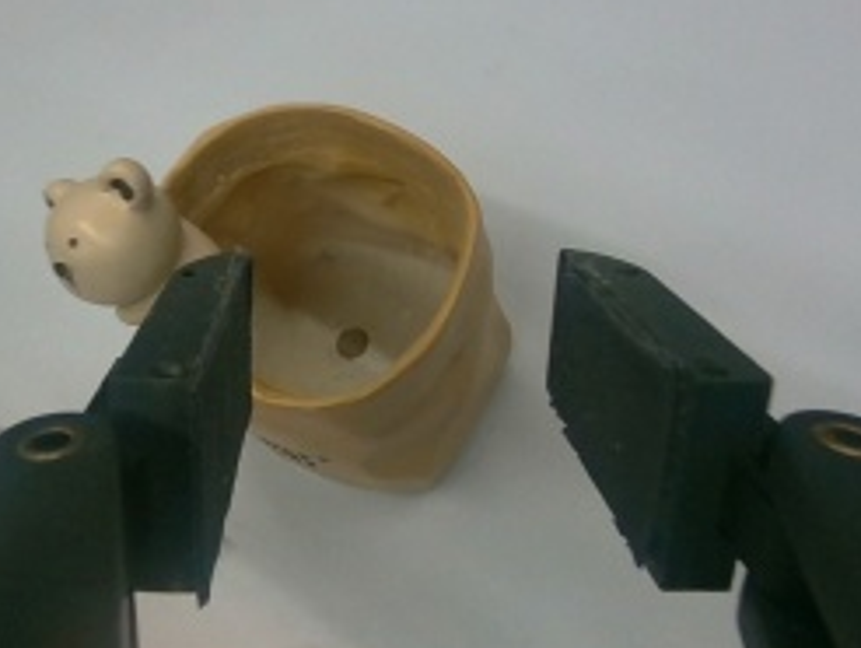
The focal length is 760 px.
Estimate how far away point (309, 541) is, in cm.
20.2
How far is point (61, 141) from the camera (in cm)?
30.7
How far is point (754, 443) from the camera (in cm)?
7.4
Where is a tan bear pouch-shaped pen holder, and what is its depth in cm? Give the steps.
Location: (313, 187)
Edges: (288, 106), (427, 484)
Apparent size = √((427 − 288)² + (484 − 106)²) = 403 px
True size ≈ 9.7 cm
Distance from the camera = focal length × true size / apparent size = 760 × 9.7 / 403 = 18.3 cm
